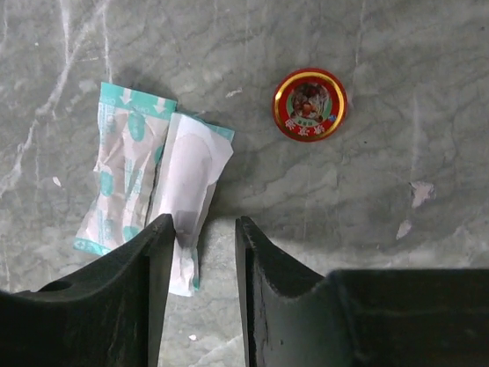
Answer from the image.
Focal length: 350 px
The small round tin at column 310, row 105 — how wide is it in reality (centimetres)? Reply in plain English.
A grasp on the small round tin at column 310, row 105 requires a jaw opening of about 2.5 centimetres.

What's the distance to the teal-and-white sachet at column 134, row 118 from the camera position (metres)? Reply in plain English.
The teal-and-white sachet at column 134, row 118 appears at a camera distance of 0.144 metres.

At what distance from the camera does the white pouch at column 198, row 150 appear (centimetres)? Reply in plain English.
The distance from the camera to the white pouch at column 198, row 150 is 14.1 centimetres.

